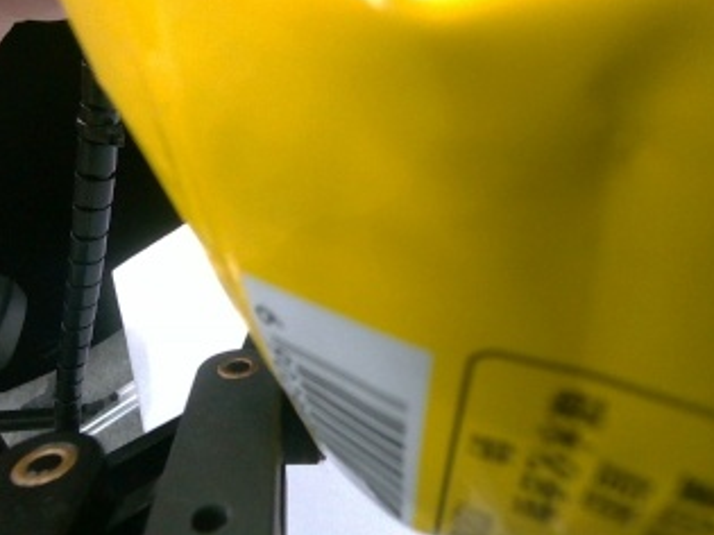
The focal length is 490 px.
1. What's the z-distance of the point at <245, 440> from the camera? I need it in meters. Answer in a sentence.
I'd say 0.074 m.
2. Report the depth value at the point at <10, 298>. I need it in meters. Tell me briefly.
0.274 m from the camera.
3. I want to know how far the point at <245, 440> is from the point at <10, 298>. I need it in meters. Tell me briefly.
Looks like 0.268 m.
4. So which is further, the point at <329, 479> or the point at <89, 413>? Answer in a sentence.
The point at <89, 413> is the farther one.
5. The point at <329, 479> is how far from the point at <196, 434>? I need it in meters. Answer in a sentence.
My estimate is 0.160 m.
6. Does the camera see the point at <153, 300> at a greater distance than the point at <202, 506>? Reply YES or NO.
YES
